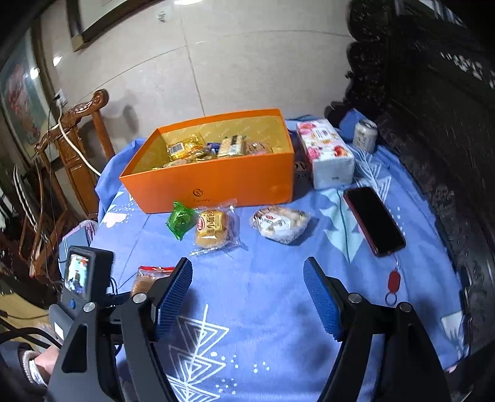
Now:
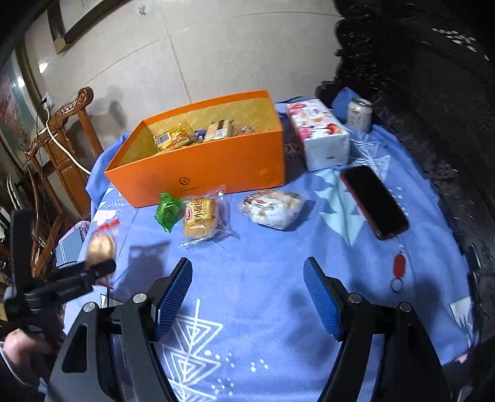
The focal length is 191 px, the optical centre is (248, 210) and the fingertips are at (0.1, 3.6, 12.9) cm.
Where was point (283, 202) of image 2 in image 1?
[290, 219]
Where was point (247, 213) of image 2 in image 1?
[257, 227]
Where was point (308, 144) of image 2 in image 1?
[316, 165]
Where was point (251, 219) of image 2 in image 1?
[259, 232]
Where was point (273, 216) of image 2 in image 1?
[281, 232]
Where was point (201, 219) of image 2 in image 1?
[213, 230]
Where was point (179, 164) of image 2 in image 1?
[193, 176]
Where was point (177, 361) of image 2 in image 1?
[183, 361]
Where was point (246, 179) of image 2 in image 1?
[256, 194]
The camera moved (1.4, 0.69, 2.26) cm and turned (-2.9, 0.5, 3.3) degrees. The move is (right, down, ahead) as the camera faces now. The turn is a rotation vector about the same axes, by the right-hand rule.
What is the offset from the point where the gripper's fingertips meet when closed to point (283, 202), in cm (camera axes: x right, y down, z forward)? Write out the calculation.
Same point in image 1: (290, 219)
Lens distortion: small
With the camera's turn undone = (290, 219) rotated by (2.9, -0.5, -3.3) degrees = (288, 207)
Parallax in x = 288 − 283 = 5 px, too small to triangulate
Depth ≈ 26.1 cm
Right of the camera = (x − centre x) × depth ÷ focal length = (283 − 248) × 26.1 ÷ 191 = 4.8 cm
Down from the camera = (y − centre y) × depth ÷ focal length = (202 − 210) × 26.1 ÷ 191 = -1.1 cm
Offset = (right, down, depth) − fingertips = (4.8, -1.1, 26.1) − (0.1, 3.6, 12.9) = (4.7, -4.7, 13.2) cm
Between the fingers? no
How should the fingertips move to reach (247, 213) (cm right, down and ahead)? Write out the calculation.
Same point in image 1: (257, 227)
Lens distortion: small
With the camera's turn undone = (257, 227) rotated by (2.9, -0.5, -3.3) degrees = (256, 217)
Parallax in x = 256 − 247 = 9 px, too small to triangulate
Depth ≈ 28.7 cm
Right of the camera = (x − centre x) × depth ÷ focal length = (247 − 248) × 28.7 ÷ 191 = -0.2 cm
Down from the camera = (y − centre y) × depth ÷ focal length = (213 − 210) × 28.7 ÷ 191 = 0.5 cm
Offset = (right, down, depth) − fingertips = (-0.2, 0.5, 28.7) − (0.1, 3.6, 12.9) = (-0.3, -3.1, 15.8) cm
Between the fingers? no
